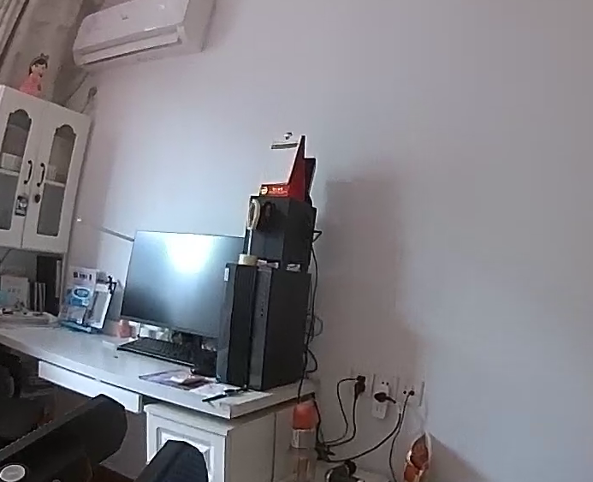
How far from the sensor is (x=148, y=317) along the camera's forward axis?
1953mm

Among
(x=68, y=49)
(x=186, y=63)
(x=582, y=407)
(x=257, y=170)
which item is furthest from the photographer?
(x=68, y=49)

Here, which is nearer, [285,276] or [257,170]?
[285,276]

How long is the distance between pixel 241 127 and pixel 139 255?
0.640 metres

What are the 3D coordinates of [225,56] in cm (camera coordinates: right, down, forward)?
(-34.0, -80.2, 222.2)

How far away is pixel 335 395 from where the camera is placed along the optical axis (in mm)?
1732

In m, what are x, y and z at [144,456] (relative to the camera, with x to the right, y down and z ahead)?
(-0.695, 0.889, 2.083)

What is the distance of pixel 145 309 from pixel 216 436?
0.791 metres

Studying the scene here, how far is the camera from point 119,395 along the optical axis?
1474 mm

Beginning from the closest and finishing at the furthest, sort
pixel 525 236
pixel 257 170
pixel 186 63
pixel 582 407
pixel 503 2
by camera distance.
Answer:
pixel 582 407 → pixel 525 236 → pixel 503 2 → pixel 257 170 → pixel 186 63

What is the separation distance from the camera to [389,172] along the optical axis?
5.831ft

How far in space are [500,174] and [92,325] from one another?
1786 millimetres

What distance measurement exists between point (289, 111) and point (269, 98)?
0.126 meters

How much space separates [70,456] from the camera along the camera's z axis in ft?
0.402

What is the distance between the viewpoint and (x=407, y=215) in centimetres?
172.1

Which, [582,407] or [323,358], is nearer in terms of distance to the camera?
[582,407]

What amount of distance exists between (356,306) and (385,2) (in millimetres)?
1177

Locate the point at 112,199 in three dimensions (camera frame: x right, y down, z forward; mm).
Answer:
(-877, -208, 2392)

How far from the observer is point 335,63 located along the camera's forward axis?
1957mm

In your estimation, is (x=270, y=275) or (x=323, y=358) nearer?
(x=270, y=275)

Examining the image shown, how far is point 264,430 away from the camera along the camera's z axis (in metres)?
1.460

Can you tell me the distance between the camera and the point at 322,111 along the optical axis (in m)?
1.941

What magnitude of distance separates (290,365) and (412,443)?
45.9 centimetres
